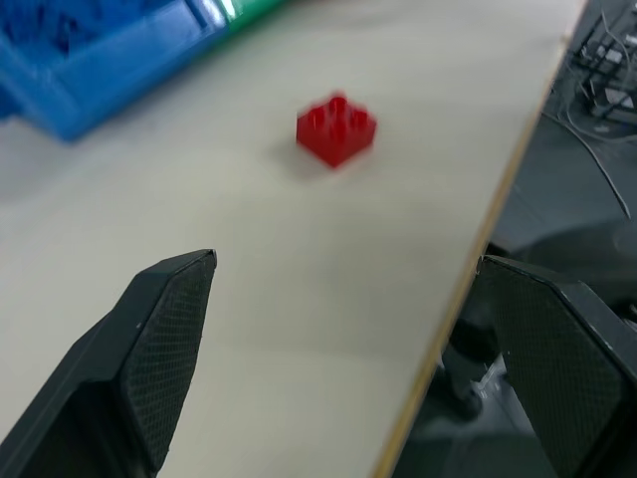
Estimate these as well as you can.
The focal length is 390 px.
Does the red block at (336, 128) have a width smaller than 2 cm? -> Nope
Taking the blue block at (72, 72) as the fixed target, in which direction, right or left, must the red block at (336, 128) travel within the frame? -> Left
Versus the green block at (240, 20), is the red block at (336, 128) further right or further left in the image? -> Right
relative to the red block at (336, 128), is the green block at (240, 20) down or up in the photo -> Up
